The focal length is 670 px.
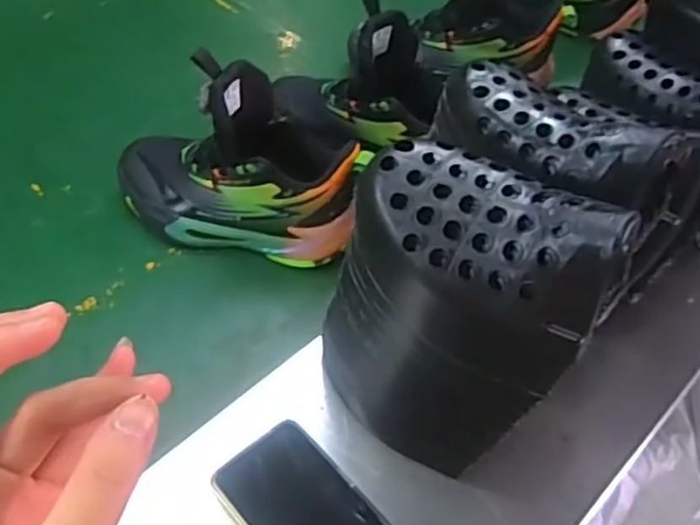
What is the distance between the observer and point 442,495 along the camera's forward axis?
0.478 m

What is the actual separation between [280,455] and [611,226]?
0.271 metres

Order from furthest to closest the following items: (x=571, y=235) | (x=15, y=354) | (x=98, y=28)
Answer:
(x=98, y=28)
(x=571, y=235)
(x=15, y=354)

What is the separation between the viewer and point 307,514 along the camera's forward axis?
445 millimetres

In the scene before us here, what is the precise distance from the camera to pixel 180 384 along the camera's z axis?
548 millimetres

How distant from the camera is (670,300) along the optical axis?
0.636 metres

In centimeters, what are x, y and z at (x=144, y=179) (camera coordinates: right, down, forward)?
(-19.4, -7.8, 63.2)

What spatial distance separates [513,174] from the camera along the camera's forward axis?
1.209 ft

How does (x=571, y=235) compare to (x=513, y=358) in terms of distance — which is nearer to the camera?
(x=571, y=235)

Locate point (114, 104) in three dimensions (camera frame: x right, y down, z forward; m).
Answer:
(-0.279, -0.187, 0.794)

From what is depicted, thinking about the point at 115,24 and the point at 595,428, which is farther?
the point at 115,24

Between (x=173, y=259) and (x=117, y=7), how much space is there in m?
0.501

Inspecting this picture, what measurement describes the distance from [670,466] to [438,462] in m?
0.484

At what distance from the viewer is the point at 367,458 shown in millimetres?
485

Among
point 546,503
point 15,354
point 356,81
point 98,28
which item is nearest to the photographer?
point 15,354

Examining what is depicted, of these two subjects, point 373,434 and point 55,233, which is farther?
point 55,233

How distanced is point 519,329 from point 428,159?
105mm

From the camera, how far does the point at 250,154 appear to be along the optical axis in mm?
581

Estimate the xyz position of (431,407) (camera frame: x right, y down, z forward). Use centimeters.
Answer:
(5.3, 9.5, 44.2)

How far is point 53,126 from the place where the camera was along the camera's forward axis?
750mm

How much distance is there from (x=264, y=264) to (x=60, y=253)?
0.627 ft

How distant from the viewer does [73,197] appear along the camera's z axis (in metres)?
0.671

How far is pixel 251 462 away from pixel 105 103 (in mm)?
516
